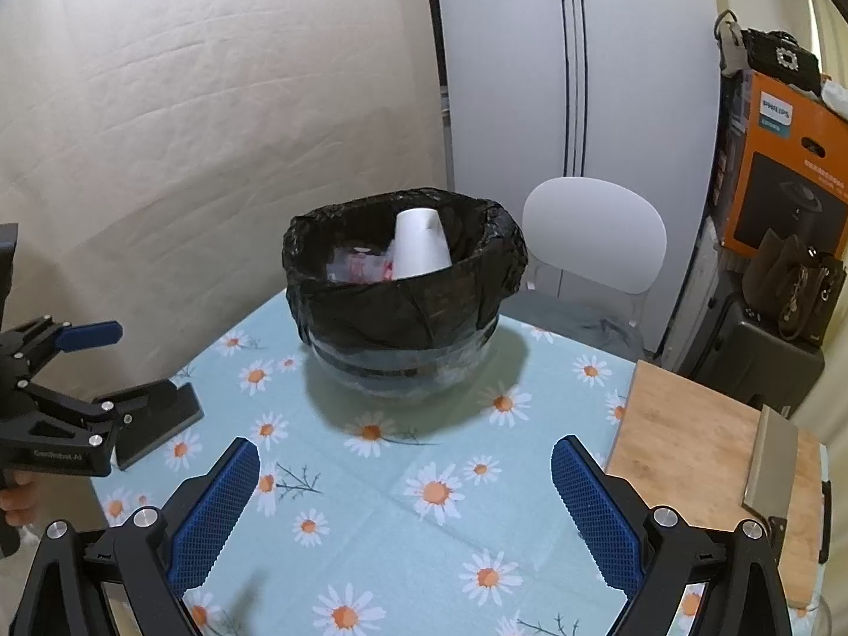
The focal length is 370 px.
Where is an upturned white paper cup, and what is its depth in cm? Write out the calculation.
Pixel: (420, 244)
Endpoints: (395, 246), (445, 236)
Size in pixels = sqrt((445 - 395)**2 + (246 - 236)**2) = 51 px
Actual size ~ 6.3 cm
Depth = focal length * actual size / size in pixels = 370 * 6.3 / 51 = 45.7 cm
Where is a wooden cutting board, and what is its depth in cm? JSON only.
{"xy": [698, 449], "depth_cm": 29.5}
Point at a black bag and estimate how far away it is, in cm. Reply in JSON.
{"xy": [402, 307], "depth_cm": 30.2}
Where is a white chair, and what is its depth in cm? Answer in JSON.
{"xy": [594, 235], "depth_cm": 82.4}
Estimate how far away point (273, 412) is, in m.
0.44
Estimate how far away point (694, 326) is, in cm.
93.4
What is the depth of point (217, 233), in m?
0.54
